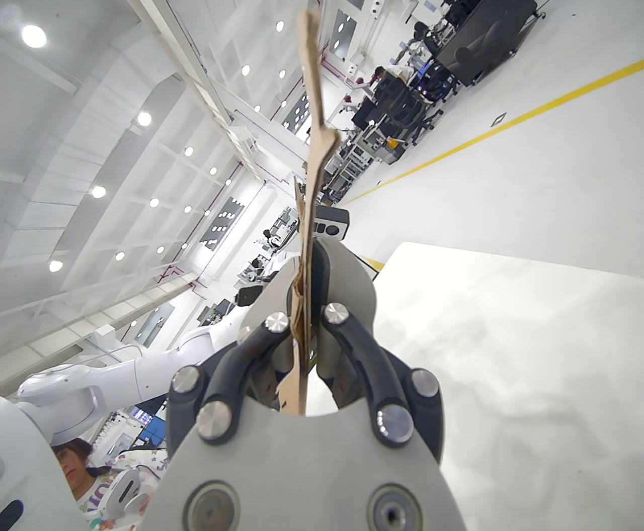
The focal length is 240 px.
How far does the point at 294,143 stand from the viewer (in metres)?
4.800

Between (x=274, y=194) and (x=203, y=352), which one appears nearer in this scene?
(x=203, y=352)

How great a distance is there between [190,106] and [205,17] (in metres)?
1.674

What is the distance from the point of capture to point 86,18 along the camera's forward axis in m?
2.213

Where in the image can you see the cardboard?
[314, 151]

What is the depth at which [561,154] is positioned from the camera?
45.22 inches

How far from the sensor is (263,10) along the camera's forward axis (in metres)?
3.954

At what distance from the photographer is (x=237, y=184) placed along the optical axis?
708.6 centimetres

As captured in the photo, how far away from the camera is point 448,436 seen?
278 mm

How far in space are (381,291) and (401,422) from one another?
24.04 inches

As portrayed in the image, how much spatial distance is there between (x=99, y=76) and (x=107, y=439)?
5854 millimetres

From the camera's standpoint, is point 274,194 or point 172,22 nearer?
point 172,22

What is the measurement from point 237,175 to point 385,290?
24.151 ft

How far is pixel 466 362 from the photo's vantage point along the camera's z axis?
31.8cm

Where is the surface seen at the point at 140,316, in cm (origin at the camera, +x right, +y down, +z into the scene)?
(-444.2, 162.8, 582.0)

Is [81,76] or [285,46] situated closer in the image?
[81,76]

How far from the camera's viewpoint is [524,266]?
1.069 feet

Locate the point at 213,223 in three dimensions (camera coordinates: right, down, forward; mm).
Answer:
(-3071, -831, 7020)
